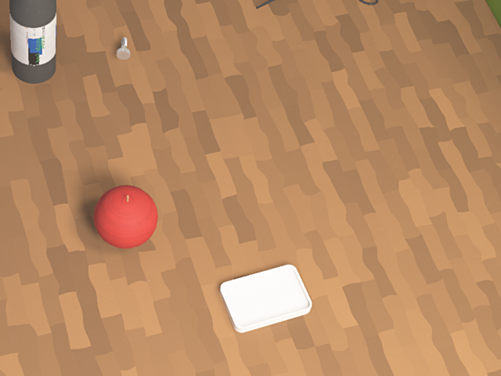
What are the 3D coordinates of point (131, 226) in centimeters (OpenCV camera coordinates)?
(-14.6, 4.7, 152.0)

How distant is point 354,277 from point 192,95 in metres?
0.35

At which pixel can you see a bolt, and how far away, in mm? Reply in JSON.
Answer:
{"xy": [123, 50], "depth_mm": 1729}

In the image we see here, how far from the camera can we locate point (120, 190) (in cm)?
153.7

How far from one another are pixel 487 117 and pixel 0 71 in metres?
0.69

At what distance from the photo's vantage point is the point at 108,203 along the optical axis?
60.12 inches

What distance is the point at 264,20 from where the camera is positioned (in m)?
1.82

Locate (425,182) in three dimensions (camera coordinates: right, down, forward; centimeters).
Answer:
(23.8, -0.7, 169.4)

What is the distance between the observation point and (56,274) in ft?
5.05

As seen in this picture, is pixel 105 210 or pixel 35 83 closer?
pixel 105 210

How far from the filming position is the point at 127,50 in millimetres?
1731

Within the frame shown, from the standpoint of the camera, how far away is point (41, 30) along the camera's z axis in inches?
63.56

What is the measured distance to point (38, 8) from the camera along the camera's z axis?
1582 millimetres

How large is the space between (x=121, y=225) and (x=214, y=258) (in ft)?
0.45

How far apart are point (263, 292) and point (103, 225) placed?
0.22 metres

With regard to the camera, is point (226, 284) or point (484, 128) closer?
point (226, 284)

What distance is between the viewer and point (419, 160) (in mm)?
1714

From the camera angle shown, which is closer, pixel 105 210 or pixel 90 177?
pixel 105 210
